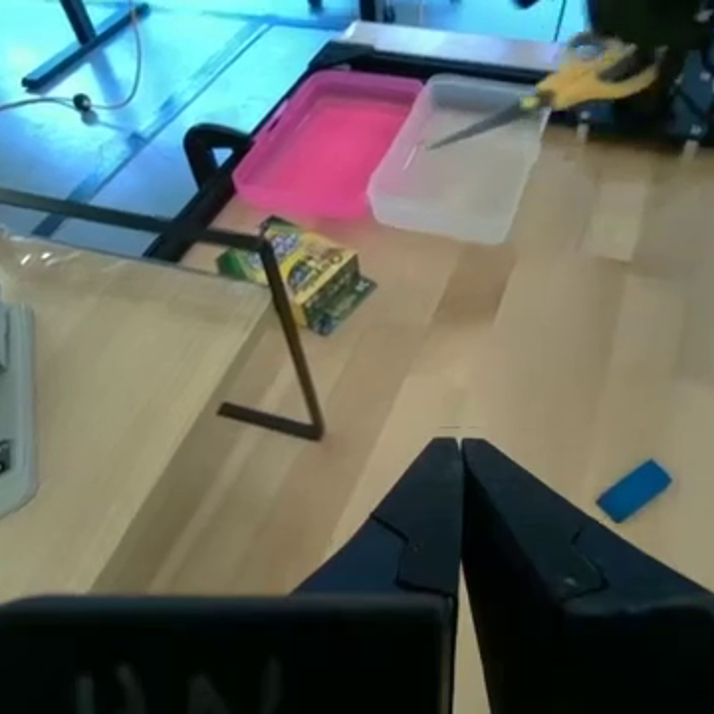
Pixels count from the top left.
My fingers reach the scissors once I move 0.125 m right, 0.093 m up and 0.373 m forward.
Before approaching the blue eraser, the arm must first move 0.149 m right and 0.159 m down.
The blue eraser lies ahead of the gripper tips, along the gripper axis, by 0.268 m.
